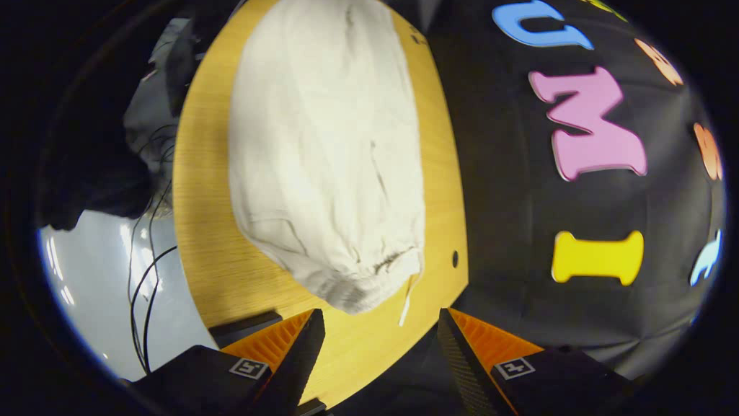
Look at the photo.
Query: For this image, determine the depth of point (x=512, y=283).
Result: 612 millimetres
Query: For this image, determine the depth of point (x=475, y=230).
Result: 692 millimetres
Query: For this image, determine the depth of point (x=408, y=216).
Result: 350 millimetres
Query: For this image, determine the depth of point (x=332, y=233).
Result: 208 millimetres
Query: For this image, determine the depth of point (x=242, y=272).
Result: 158 millimetres
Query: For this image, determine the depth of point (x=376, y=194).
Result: 286 millimetres
